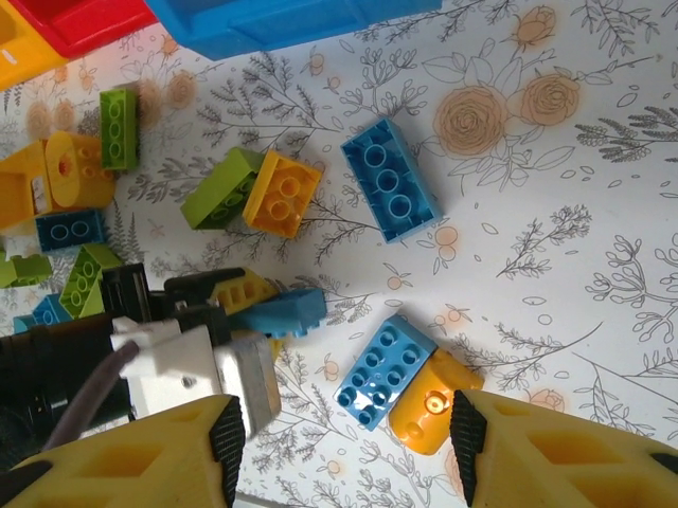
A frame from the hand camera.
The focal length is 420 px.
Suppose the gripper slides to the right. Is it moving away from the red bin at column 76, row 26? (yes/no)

Yes.

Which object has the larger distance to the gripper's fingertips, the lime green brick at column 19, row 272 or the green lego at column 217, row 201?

The lime green brick.

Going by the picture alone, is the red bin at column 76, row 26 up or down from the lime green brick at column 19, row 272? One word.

Up.

